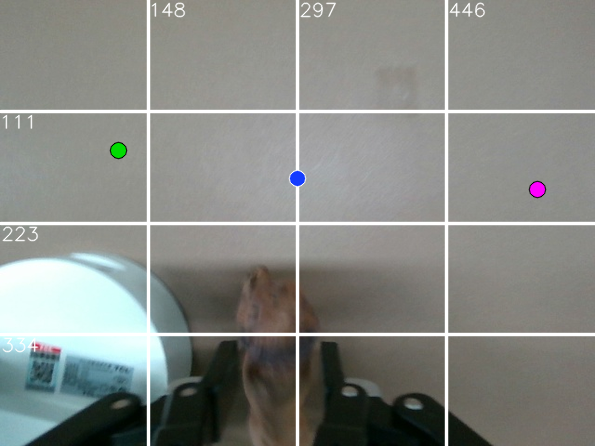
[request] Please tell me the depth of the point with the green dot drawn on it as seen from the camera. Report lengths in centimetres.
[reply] 20.6
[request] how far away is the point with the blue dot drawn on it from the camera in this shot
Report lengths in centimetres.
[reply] 20.6
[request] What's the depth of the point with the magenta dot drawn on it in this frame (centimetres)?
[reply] 20.6
